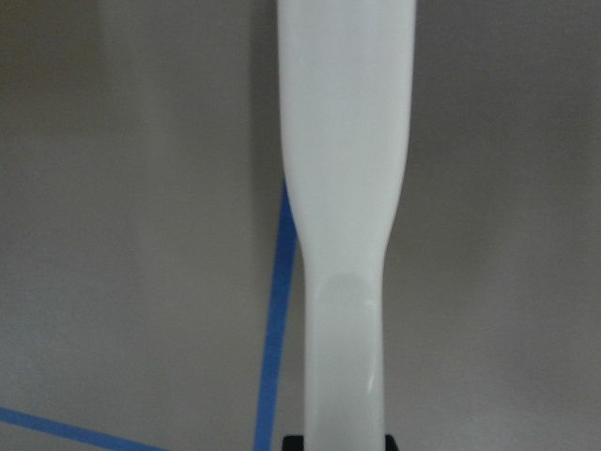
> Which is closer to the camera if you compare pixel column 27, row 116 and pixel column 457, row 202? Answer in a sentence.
Comparing how far pixel column 27, row 116 and pixel column 457, row 202 are from the camera, the nearer is pixel column 457, row 202.
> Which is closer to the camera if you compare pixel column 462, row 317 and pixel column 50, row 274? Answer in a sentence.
Comparing how far pixel column 462, row 317 and pixel column 50, row 274 are from the camera, the nearer is pixel column 462, row 317.
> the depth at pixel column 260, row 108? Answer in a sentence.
Relative to the camera, pixel column 260, row 108 sits at a depth of 20.5 cm.
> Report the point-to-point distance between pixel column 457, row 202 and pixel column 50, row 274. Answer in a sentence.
Pixel column 457, row 202 and pixel column 50, row 274 sit about 22.5 cm from each other.
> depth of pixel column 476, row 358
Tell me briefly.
Pixel column 476, row 358 is at a depth of 20.7 cm.
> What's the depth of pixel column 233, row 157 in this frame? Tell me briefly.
The depth of pixel column 233, row 157 is 21.2 cm.
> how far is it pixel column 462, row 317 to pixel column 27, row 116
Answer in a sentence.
The distance of pixel column 462, row 317 from pixel column 27, row 116 is about 24.5 cm.
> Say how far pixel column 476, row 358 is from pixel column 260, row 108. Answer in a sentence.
Pixel column 260, row 108 lies at a distance from pixel column 476, row 358 of about 15.7 cm.
